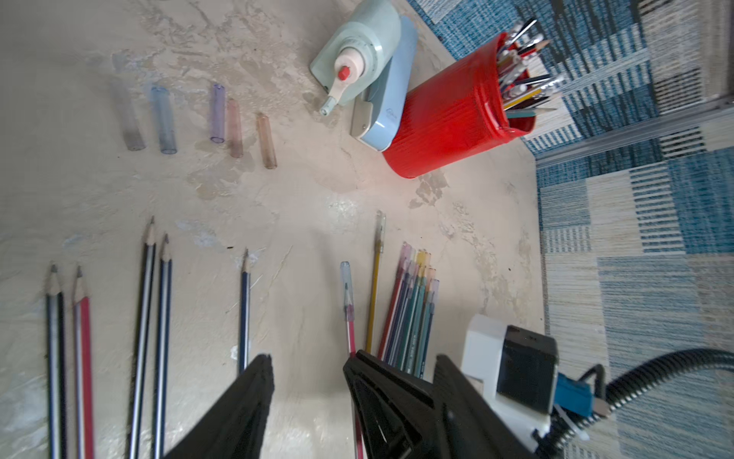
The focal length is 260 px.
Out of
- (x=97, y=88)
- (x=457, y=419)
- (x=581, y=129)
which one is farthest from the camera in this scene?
(x=581, y=129)

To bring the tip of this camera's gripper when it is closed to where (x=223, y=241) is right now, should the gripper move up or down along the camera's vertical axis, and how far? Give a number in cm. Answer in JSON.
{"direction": "up", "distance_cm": 3.7}

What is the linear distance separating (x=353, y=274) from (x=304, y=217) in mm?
80

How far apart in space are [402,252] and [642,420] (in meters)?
0.649

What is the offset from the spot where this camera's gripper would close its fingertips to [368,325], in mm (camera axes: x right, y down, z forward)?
(15, 56, 188)

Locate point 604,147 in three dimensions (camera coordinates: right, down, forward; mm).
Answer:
(664, -187, 678)

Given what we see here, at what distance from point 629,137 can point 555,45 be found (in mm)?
348

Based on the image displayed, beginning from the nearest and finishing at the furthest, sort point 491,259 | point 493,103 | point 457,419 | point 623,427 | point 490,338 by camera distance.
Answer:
point 457,419
point 490,338
point 493,103
point 491,259
point 623,427

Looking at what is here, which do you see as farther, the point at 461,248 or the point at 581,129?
the point at 581,129

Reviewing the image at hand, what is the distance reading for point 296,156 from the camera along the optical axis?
0.259m

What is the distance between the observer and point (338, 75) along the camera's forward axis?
239mm

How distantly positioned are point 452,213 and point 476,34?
0.361 m

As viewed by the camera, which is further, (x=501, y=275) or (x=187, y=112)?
(x=501, y=275)

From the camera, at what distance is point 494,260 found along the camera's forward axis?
50.1 cm

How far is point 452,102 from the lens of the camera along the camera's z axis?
0.263m

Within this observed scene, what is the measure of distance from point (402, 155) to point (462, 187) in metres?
0.189

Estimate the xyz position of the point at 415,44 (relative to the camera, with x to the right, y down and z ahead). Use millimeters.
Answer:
(75, -206, 316)

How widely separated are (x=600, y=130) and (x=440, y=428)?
2.953 ft

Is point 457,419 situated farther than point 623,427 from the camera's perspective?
No

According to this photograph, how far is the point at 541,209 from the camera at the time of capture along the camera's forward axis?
75.5 cm

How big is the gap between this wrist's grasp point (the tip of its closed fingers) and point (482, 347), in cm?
9.3

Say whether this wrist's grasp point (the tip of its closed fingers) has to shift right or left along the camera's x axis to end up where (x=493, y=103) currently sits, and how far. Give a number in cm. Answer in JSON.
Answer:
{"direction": "right", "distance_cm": 12.7}

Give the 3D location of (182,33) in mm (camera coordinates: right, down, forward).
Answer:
(-141, -145, 210)

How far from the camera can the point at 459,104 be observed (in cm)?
25.7

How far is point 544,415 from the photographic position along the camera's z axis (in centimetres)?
13.1

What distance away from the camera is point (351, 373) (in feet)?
0.719

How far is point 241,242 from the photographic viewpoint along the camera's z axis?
0.215 m
